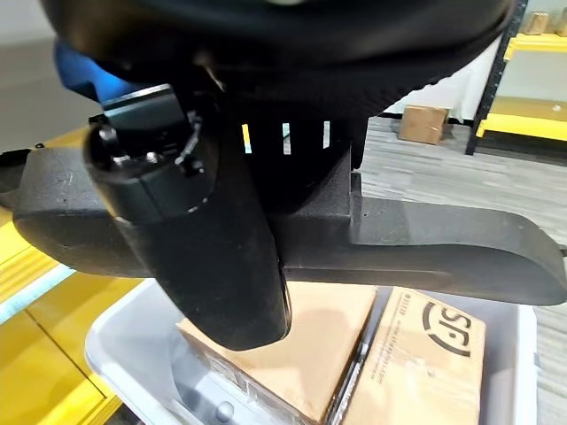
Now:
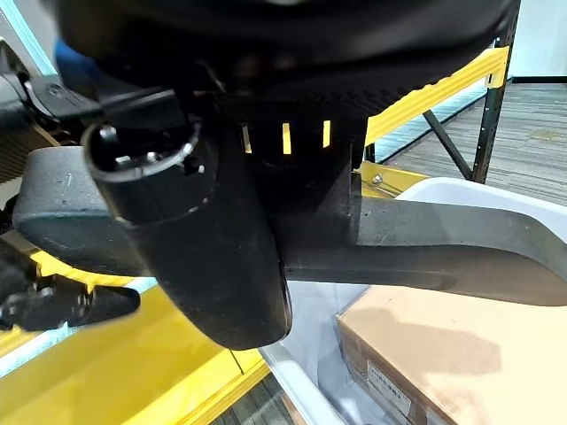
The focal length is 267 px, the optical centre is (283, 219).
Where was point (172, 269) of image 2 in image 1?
on the gripper
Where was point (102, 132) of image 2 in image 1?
on the gripper
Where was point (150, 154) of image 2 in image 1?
on the gripper
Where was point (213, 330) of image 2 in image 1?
on the gripper
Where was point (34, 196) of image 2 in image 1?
moved
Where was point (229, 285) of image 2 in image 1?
on the gripper
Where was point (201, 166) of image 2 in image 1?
on the gripper
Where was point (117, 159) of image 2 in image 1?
on the gripper
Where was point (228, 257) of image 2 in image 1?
on the gripper
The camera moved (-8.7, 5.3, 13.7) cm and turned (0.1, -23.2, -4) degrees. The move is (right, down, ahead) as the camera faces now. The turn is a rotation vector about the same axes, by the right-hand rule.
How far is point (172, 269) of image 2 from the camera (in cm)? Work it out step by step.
Match in image 1: it moves with the camera, so can't triangulate
Estimated depth ≈ 6.6 cm
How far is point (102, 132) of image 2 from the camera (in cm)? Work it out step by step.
Match in image 1: it moves with the camera, so can't triangulate
Estimated depth ≈ 5.4 cm
